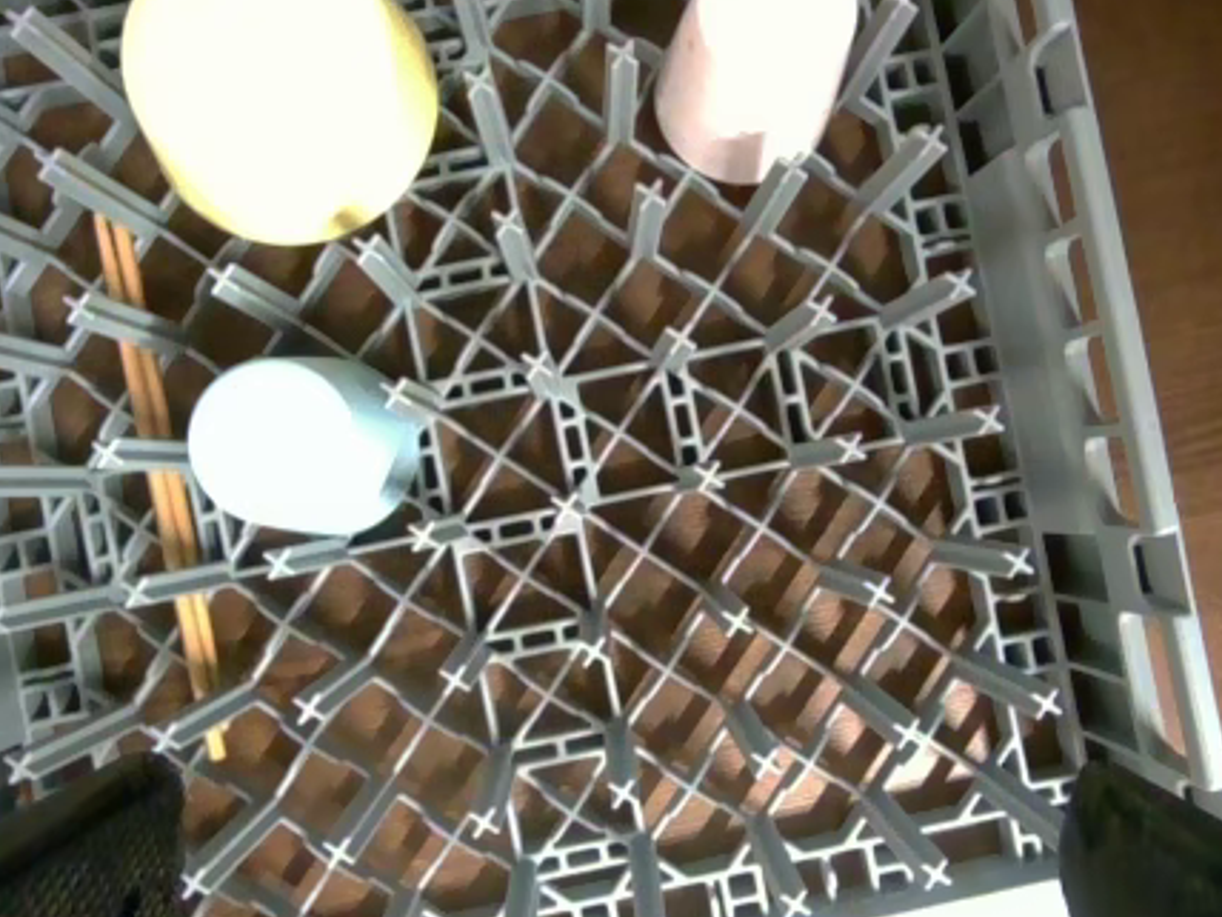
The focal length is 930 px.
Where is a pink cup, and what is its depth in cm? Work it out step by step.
Location: (755, 64)
Edge pixels: (677, 35), (837, 88)
Size in the image = √((837 - 677)² + (88 - 35)²) = 169 px
Physical size ≈ 6.2 cm
Depth = focal length × physical size / size in the image = 930 × 6.2 / 169 = 34.1 cm
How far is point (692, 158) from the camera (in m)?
0.403
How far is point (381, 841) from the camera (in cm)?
42.2
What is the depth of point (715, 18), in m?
0.329
